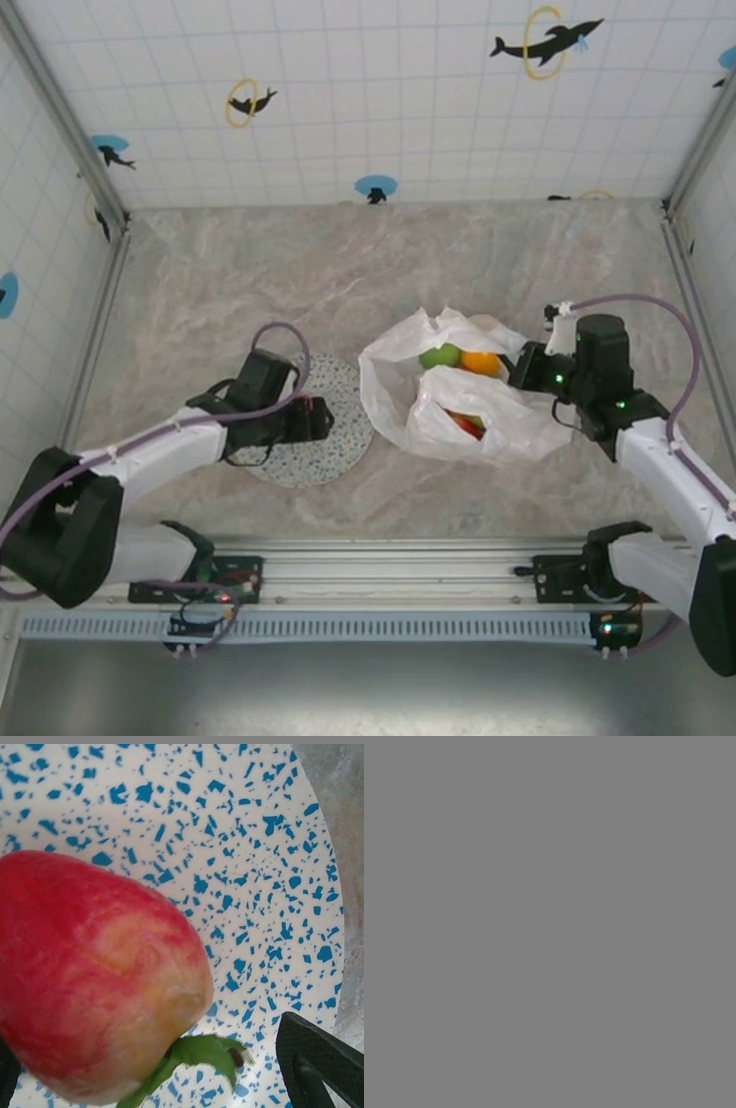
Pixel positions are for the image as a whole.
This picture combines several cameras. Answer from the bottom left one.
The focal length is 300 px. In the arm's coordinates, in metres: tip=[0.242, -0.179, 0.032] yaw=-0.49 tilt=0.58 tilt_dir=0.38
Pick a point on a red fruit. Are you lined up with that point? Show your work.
Red fruit: at (80, 972)
Where the gripper would land: (150, 1029)
Gap right in the picture ≈ -0.025 m
Gap up in the picture ≈ 0.024 m
Picture right, in the arm's axes = (cos(yaw), sin(yaw)) = (cos(-0.49), sin(-0.49)) = (0.882, -0.471)
Picture up, in the arm's axes = (-sin(yaw), cos(yaw)) = (0.471, 0.882)
Move = gap right · picture right + gap up · picture up = -0.025 · (0.882, -0.471) + 0.024 · (0.471, 0.882) = (-0.011, 0.033) m
Target = tip + move = (0.242, -0.179) + (-0.011, 0.033) = (0.231, -0.146) m
Distance to move = √((-0.011)² + 0.033²) = 0.035 m
Lined up (within 0.02 m)? 0.035 ≥ 0.02, so no
